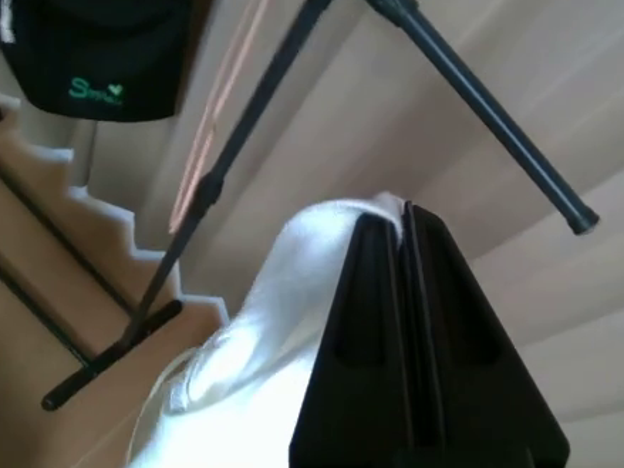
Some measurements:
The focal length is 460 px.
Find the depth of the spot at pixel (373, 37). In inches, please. 26.3 in
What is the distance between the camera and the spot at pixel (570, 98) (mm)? 561 mm
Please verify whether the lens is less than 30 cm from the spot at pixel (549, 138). no
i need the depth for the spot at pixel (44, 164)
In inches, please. 55.7 in
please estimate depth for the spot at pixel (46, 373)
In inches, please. 46.9 in
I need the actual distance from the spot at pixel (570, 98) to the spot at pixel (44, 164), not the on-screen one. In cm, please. 139.0 cm
